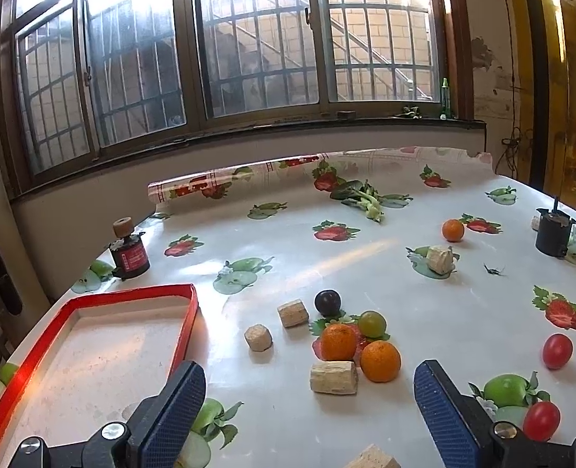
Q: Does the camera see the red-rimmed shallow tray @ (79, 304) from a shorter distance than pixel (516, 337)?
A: no
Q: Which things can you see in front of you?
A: I can see a table with a floral cloth, a tray, a small dark-capped jar, a dark container, several small round and blocky items, and windows behind.
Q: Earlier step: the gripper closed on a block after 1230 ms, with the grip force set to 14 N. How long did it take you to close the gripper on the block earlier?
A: 1230 ms
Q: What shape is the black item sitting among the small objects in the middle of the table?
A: It is round, like a small ball.
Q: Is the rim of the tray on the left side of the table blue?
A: No, the rim of that tray is red.
